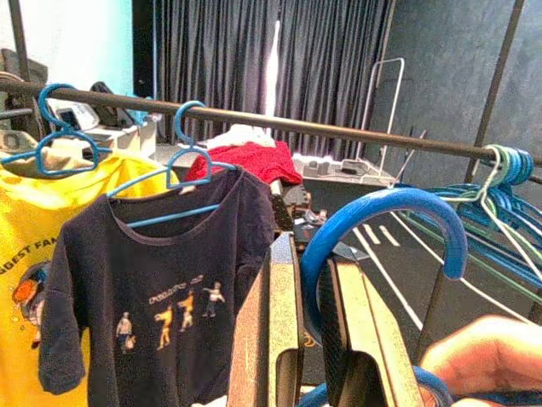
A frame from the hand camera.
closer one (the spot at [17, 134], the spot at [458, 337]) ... spot at [458, 337]
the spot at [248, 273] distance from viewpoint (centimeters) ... 57
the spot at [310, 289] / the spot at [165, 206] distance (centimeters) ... 41
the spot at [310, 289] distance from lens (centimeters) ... 9
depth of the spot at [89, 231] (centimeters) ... 41
